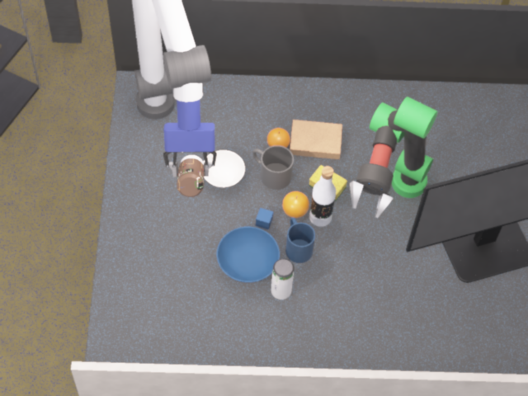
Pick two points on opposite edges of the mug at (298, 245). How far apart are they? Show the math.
Physical size ≈ 10.7 cm
Opposite edges: (296, 262), (303, 222)
Size in pixels = sqrt((303 - 296)^2 + (262 - 222)^2) = 41 px
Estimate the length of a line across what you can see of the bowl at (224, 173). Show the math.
Physical size ≈ 10.2 cm
Opposite edges: (218, 186), (234, 154)
Size in pixels = sqrt((234 - 218)^2 + (186 - 154)^2) = 36 px
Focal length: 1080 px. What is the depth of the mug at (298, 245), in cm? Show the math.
Distance from the camera = focal length * physical size / size in pixels = 1080 * 10.7 / 41 = 281.9 cm
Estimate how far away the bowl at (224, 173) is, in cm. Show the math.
Distance from the camera = focal length * physical size / size in pixels = 1080 * 10.2 / 36 = 306.0 cm
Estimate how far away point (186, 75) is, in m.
2.386
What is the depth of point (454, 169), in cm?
304.1
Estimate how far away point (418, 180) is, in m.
2.906
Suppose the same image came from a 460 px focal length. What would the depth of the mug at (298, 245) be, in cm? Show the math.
Distance from the camera = focal length * physical size / size in pixels = 460 * 10.7 / 41 = 120.0 cm
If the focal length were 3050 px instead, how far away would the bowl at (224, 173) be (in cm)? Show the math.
Distance from the camera = focal length * physical size / size in pixels = 3050 * 10.2 / 36 = 864.2 cm
